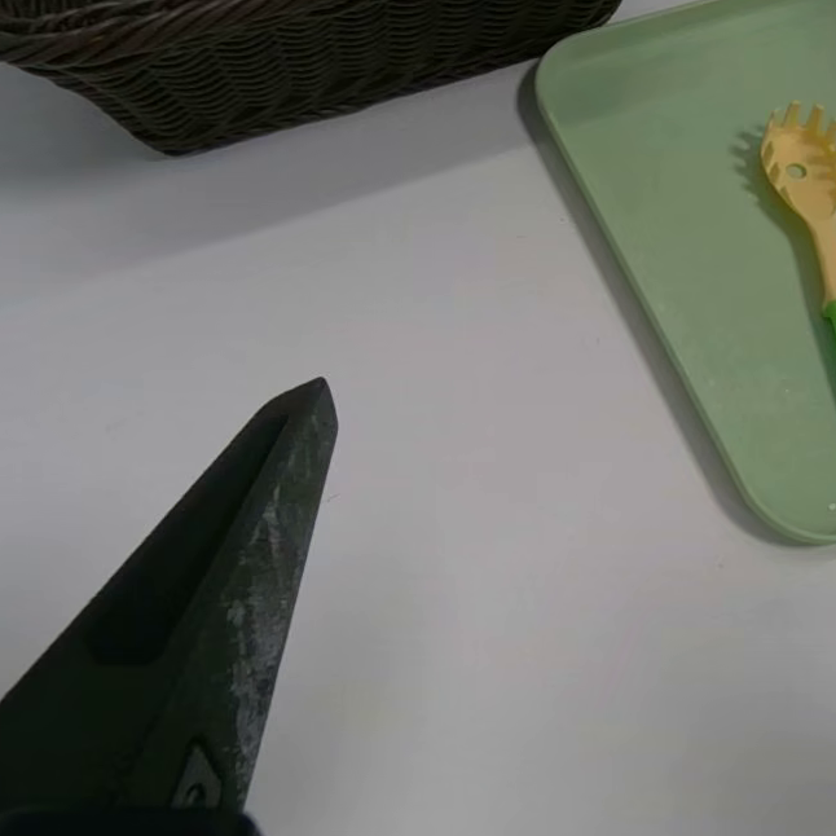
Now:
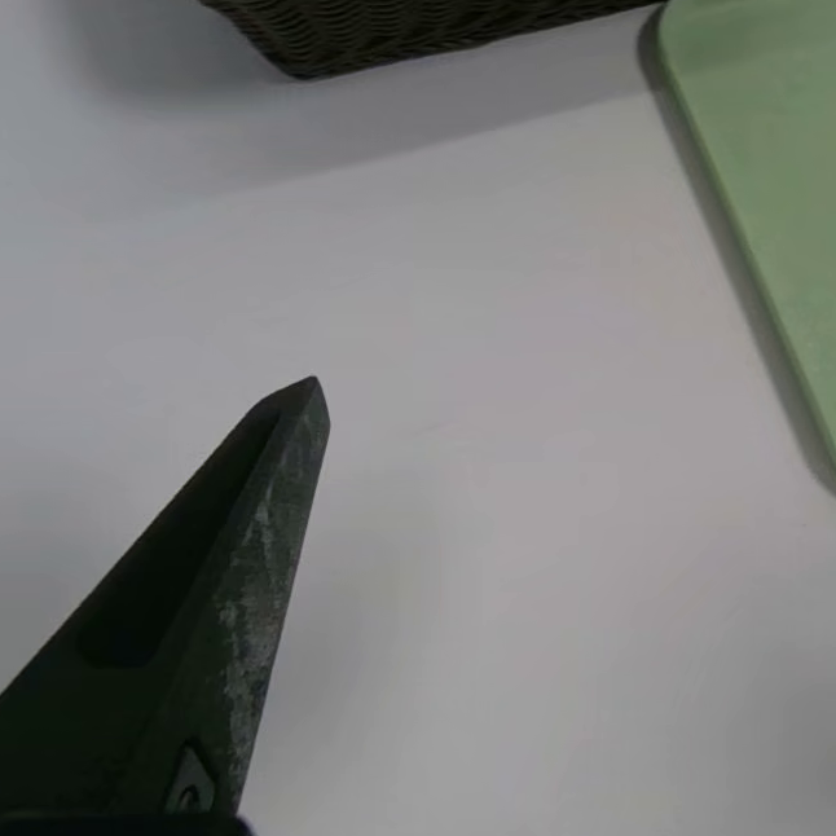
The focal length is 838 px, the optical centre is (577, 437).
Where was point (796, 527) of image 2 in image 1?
[711, 569]
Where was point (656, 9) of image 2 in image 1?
[533, 65]
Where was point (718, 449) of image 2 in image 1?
[626, 497]
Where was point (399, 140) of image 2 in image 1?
[279, 209]
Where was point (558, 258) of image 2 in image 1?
[449, 316]
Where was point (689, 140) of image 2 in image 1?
[574, 189]
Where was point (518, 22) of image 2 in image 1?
[394, 85]
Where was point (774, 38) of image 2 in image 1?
[651, 85]
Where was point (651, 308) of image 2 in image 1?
[548, 359]
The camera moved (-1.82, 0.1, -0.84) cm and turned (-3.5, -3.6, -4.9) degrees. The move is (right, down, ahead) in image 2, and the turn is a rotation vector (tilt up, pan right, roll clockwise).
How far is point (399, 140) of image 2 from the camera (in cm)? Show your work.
In image 1: (279, 209)
Lens distortion: small
Corrected for the turn = (279, 209) rotated by (3.5, 3.6, 4.9) degrees = (354, 136)
Shift in x = 354 - 399 = -45 px
Pixels from centre = 354 - 577 = -223 px
Depth = (focal length × move right - pixels from centre × move ahead) / shift = (838 × (-1.82) - (-223) × (-0.84)) / (-45) = (-1525.16 - 187.32) / (-45) = -1712.48 / (-45) = 38.1 cm
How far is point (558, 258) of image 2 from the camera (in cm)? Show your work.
In image 1: (449, 316)
Lens distortion: small
Corrected for the turn = (449, 316) rotated by (3.5, 3.6, 4.9) degrees = (514, 256)
Shift in x = 514 - 558 = -44 px
Pixels from centre = 514 - 577 = -63 px
Depth = (focal length × move right - pixels from centre × move ahead) / shift = (838 × (-1.82) - (-63) × (-0.84)) / (-44) = (-1525.16 - 52.92) / (-44) = -1578.08 / (-44) = 35.9 cm
